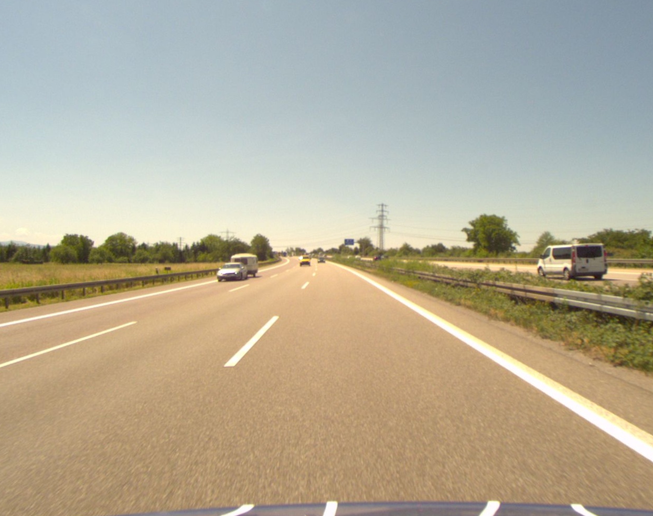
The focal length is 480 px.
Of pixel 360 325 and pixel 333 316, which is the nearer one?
pixel 360 325

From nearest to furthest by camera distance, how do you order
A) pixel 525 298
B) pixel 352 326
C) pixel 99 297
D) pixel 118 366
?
pixel 118 366, pixel 352 326, pixel 525 298, pixel 99 297

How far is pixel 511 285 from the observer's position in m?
12.3

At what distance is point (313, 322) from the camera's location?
12269 millimetres

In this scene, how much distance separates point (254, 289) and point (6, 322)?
41.6 feet

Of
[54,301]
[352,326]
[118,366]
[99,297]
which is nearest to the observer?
[118,366]

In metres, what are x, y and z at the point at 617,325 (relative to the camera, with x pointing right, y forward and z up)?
(5.26, 8.50, -1.22)

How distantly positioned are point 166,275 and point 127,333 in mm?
25651

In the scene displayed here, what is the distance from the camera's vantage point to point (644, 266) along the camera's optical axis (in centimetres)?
2173

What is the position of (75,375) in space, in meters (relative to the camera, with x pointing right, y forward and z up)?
(-3.81, 7.32, -1.79)

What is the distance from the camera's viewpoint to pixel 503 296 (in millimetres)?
13498

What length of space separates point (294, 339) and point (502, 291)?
22.5ft

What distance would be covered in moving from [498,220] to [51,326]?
7092 centimetres

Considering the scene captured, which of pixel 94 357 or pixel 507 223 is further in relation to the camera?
pixel 507 223

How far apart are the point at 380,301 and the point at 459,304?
328 cm

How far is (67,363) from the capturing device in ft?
27.2

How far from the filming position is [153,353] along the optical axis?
888cm

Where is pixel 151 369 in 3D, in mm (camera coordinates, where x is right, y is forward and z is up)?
(-2739, 7539, -1752)

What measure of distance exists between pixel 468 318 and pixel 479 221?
7013cm

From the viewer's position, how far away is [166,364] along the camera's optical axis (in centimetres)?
788

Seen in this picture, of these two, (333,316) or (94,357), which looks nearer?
(94,357)

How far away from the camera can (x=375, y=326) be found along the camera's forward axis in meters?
11.0

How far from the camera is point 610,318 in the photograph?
8.50 meters
